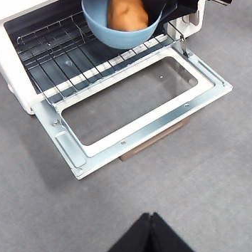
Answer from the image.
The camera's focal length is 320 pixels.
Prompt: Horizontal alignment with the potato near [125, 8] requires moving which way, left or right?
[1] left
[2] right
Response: [1]

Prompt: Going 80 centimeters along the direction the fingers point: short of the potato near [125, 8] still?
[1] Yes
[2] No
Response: [2]

